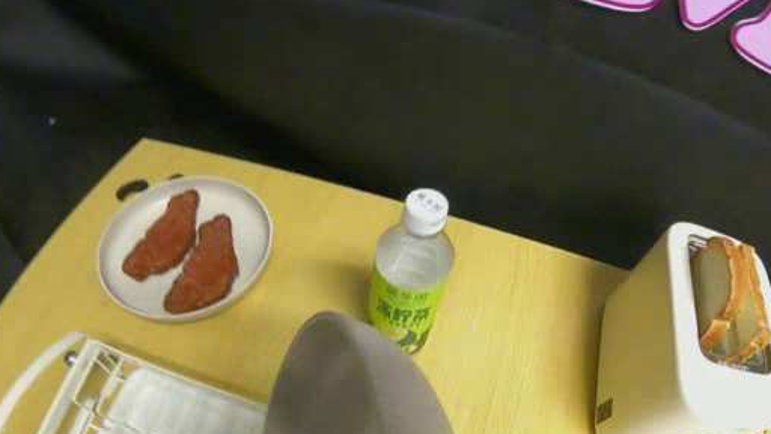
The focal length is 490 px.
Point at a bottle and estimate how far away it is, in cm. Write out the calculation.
Pixel: (413, 246)
Opposite edges: (375, 256), (446, 280)
Size in the image = √((446 - 375)² + (280 - 256)²) = 75 px
True size ≈ 5.5 cm
Distance from the camera = focal length · true size / size in the image = 490 · 5.5 / 75 = 35.9 cm
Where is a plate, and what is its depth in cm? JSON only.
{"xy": [232, 201], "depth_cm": 51.2}
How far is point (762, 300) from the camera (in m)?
0.362
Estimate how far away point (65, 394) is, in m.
0.302
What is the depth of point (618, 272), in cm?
58.3
